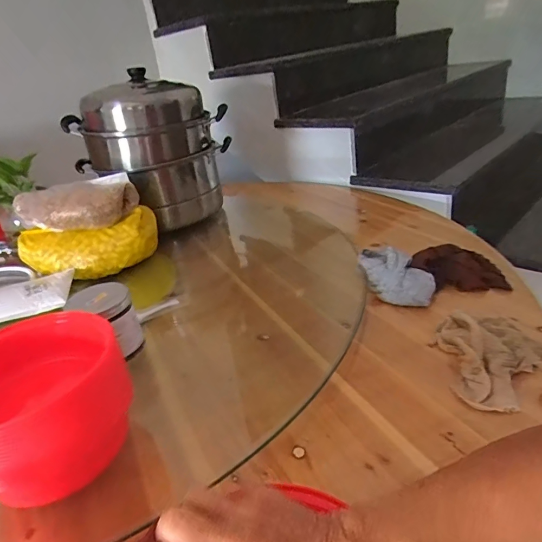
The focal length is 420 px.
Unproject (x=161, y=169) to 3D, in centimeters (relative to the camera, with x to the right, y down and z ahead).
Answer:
(-24.5, -22.7, 93.9)

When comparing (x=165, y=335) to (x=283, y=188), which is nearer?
(x=165, y=335)

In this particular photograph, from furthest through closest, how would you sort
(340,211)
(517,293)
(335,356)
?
(340,211) > (517,293) > (335,356)

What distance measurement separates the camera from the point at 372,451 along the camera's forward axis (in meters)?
0.43

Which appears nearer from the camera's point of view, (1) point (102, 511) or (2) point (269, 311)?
(1) point (102, 511)

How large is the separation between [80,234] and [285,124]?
70.3 centimetres

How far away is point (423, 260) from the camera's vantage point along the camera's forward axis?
68.2cm

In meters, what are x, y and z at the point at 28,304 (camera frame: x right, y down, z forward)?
(-0.404, 0.057, 0.702)

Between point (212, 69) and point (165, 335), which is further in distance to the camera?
point (212, 69)

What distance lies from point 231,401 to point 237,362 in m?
0.07

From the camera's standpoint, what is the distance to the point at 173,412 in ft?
1.70

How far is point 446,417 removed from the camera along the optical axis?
0.45 meters

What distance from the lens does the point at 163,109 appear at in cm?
89.6

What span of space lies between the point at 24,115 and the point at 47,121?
8.8cm

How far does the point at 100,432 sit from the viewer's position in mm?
411

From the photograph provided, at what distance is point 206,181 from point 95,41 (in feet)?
3.03

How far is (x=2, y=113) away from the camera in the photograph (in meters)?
1.62

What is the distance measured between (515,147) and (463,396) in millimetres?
1316

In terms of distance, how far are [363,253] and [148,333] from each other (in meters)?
0.39

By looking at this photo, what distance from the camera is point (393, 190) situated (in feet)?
3.56

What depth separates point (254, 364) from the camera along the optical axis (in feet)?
1.90

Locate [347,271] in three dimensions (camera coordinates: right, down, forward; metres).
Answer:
(0.137, 0.000, 0.748)

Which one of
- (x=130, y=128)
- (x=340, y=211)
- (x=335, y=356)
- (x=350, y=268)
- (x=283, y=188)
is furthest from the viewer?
(x=283, y=188)
